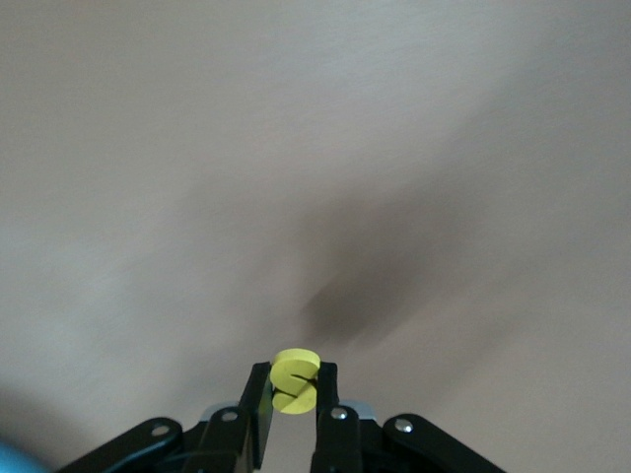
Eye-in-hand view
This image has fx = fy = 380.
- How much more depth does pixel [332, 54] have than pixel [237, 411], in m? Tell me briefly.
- 0.030 meters more distance.
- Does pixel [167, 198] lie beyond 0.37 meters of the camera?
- nope
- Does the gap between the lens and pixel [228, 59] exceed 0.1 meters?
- yep
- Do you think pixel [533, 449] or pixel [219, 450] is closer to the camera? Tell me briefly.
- Pixel [219, 450], by the look of it.
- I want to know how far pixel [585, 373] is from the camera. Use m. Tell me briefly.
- Close to 0.184 meters.
